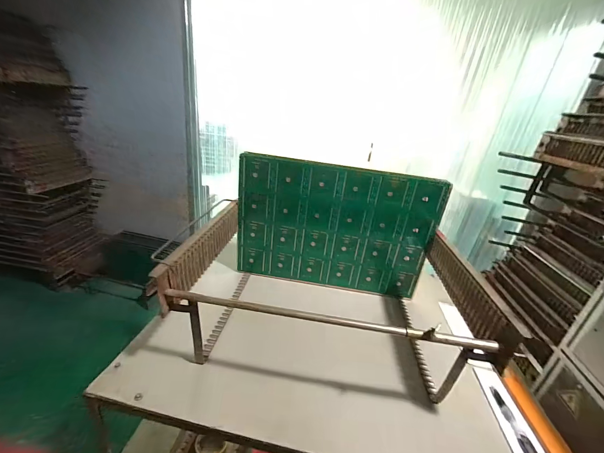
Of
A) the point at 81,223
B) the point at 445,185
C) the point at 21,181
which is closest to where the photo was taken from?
the point at 445,185

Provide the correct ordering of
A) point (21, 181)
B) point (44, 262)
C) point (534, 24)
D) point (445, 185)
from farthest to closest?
point (44, 262) → point (21, 181) → point (534, 24) → point (445, 185)

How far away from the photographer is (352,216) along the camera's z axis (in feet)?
2.317

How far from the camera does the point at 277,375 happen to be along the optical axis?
534 mm

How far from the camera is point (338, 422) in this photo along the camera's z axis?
50.7 cm

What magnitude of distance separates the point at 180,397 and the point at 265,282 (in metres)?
0.332

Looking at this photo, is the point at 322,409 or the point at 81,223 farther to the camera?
the point at 81,223

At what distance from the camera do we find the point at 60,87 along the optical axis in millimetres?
1672

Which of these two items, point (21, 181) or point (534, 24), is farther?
point (21, 181)

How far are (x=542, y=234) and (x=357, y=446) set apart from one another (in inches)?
34.64

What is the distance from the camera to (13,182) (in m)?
1.444

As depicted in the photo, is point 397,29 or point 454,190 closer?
point 397,29

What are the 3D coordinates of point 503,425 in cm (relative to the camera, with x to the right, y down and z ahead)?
(35.3, 34.9, 48.1)

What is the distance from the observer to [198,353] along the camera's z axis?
513 mm

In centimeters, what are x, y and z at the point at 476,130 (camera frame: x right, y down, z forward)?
(95.6, -52.7, 150.3)

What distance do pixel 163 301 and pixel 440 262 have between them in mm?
590

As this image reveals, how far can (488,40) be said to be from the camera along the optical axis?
51.41 inches

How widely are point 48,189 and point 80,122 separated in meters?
0.491

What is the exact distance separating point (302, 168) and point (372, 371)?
1.871ft

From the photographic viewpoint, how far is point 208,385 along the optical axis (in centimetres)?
48.9

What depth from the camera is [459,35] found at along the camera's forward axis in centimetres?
131.6

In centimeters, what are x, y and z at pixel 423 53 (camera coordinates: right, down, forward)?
(62.5, -88.6, 140.6)

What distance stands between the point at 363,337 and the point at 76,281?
2136 mm
